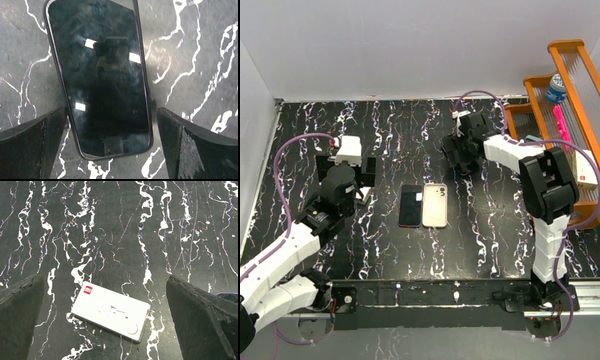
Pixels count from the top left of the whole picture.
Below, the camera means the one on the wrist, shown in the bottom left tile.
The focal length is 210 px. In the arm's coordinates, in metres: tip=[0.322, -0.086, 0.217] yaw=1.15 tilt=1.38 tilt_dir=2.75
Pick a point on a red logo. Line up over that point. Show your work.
Red logo: pixel (87, 290)
Spot straight below the gripper: (124, 322)
Error right in the image ≈ -0.056 m
Error up in the image ≈ 0.051 m
Image right, in the arm's axes = (cos(yaw), sin(yaw)) = (cos(1.15), sin(1.15)) = (0.408, 0.913)
Image up, in the arm's axes = (-sin(yaw), cos(yaw)) = (-0.913, 0.408)
Move = error right × image right + error up × image up = -0.056 × (0.408, 0.913) + 0.051 × (-0.913, 0.408) = (-0.069, -0.030) m
New position = tip + move = (0.322, -0.086) + (-0.069, -0.030) = (0.253, -0.116) m
Distance to move = √((-0.069)² + (-0.030)²) = 0.075 m
Lined up already (within 0.02 m)? 0.075 ≥ 0.02, so no
